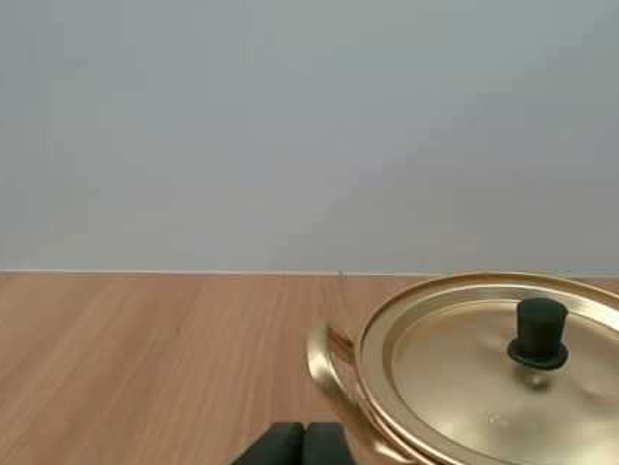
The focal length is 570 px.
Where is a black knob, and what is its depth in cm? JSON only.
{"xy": [537, 348], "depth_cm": 25.9}
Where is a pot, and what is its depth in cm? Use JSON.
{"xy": [537, 408], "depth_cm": 24.1}
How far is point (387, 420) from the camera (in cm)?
23.6
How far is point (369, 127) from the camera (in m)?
0.442
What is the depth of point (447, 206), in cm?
47.5
